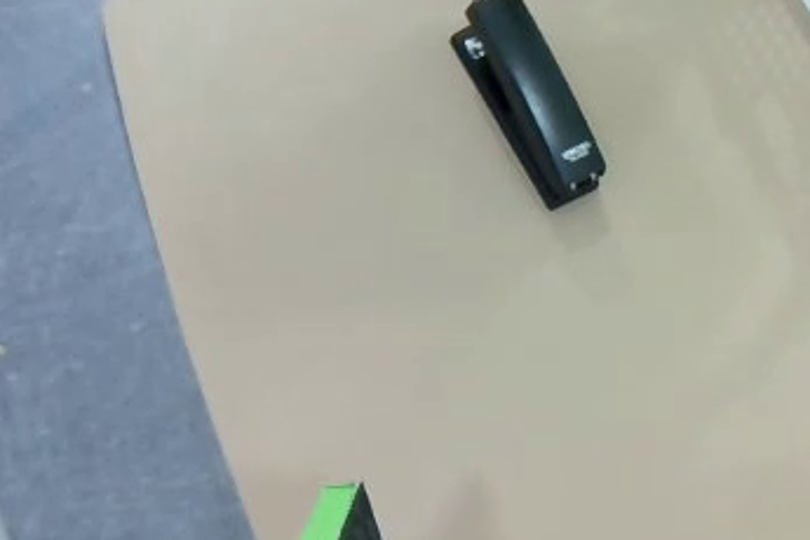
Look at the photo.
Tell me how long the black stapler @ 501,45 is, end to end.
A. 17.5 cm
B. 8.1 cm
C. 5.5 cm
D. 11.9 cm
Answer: D
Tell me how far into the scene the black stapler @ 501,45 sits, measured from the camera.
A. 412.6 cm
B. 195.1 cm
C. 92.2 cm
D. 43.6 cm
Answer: D
